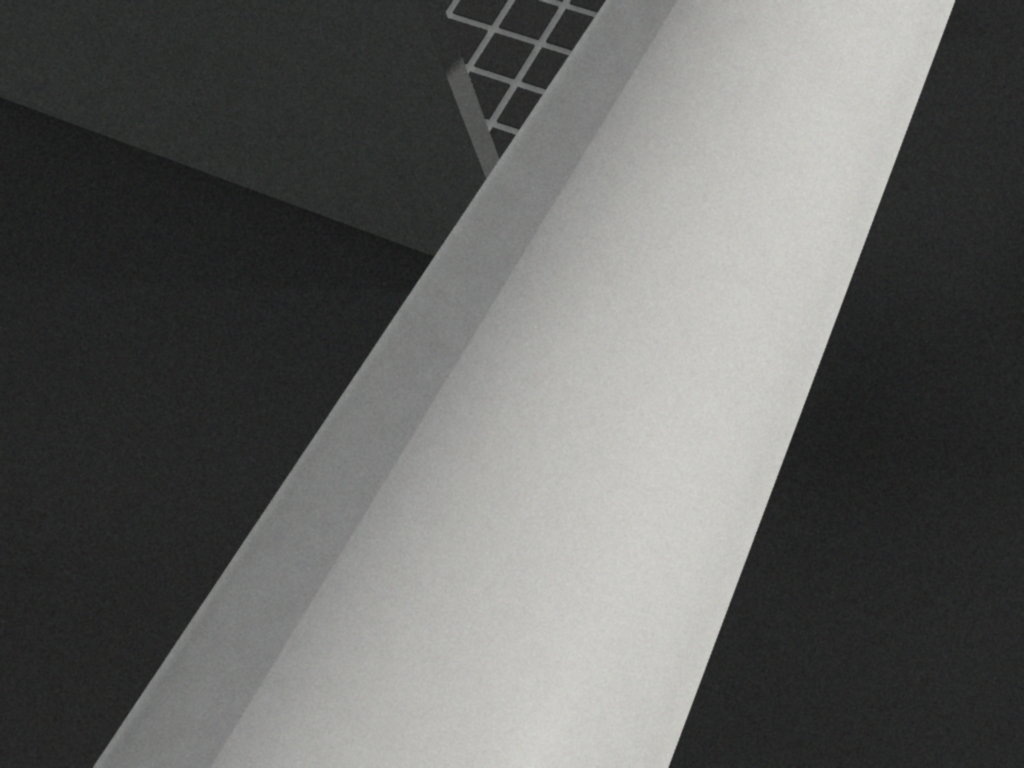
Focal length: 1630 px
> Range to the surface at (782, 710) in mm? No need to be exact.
Approximately 460 millimeters
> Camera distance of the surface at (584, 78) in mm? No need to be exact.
Approximately 242 millimeters
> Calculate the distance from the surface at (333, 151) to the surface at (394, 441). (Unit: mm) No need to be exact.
Approximately 335 millimeters
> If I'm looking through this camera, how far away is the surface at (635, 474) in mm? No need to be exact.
Approximately 184 millimeters
